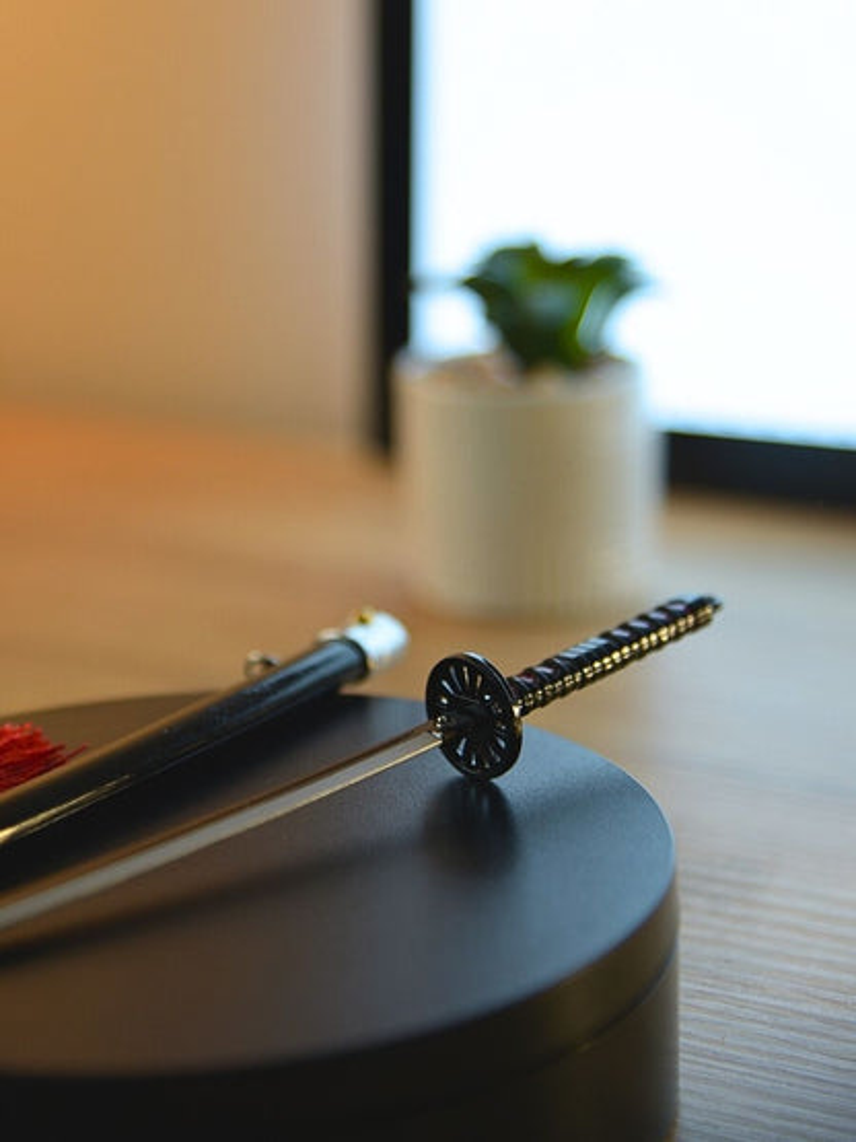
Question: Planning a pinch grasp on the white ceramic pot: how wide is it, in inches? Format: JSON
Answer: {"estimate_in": 3.1}

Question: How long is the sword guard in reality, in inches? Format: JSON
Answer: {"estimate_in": 0.9}

